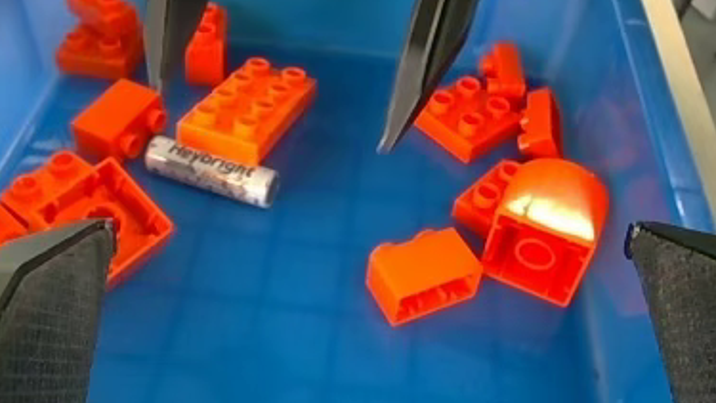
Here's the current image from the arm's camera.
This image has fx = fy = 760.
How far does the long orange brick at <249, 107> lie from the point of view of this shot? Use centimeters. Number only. 26.6
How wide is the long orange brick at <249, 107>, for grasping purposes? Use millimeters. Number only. 30
